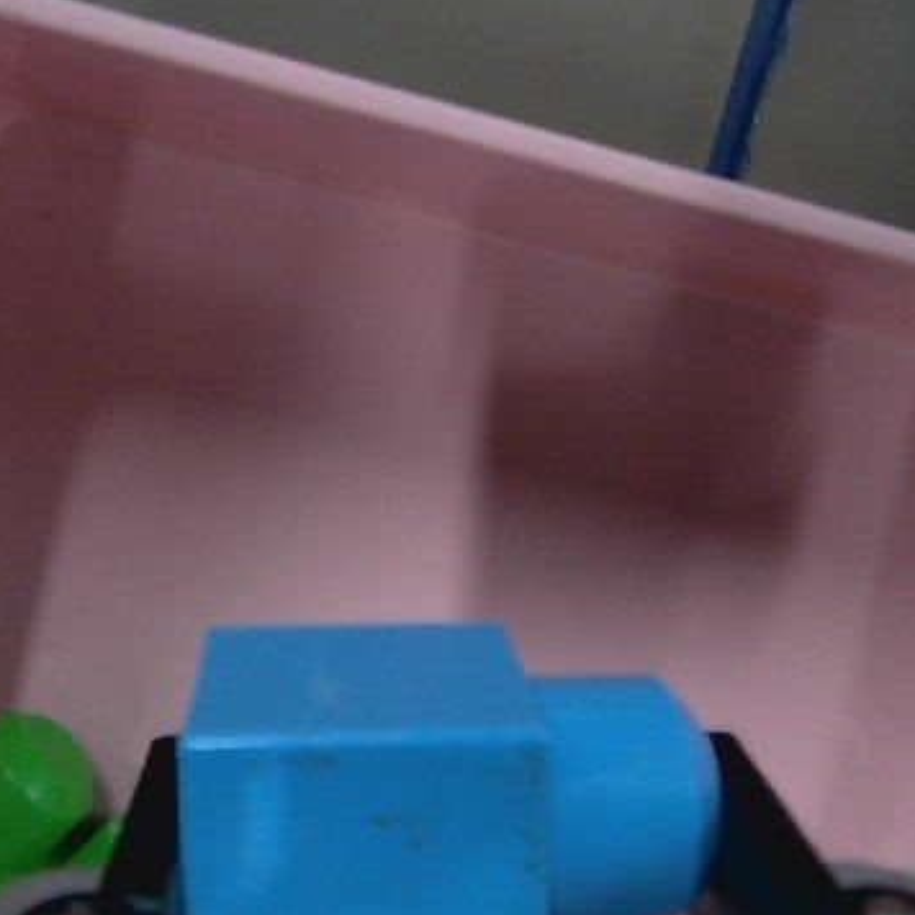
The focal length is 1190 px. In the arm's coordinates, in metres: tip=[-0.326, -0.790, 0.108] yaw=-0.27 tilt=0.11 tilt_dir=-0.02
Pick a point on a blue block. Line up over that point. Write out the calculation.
Blue block: pixel (363, 767)
Going straight down, the gripper lands at: (377, 578)
Error right in the image ≈ -0.016 m
Error up in the image ≈ 0.021 m (as if seen from straight overhead; perspective puts the point's pixel below the landing spot)
Image right, in the arm's axes = (cos(yaw), sin(yaw)) = (cos(-0.27), sin(-0.27)) = (0.964, -0.267)
Image up, in the arm's axes = (-sin(yaw), cos(yaw)) = (0.267, 0.964)
Move = error right * image right + error up * image up = -0.016 * (0.964, -0.267) + 0.021 * (0.267, 0.964) = (-0.010, 0.025) m
New position = tip + move = (-0.326, -0.790) + (-0.010, 0.025) = (-0.336, -0.765) m
Distance to move = sqrt((-0.010)^2 + 0.025^2) = 0.027 m
Lined up before moving (within 0.02 m)? 0.027 >= 0.02, so no
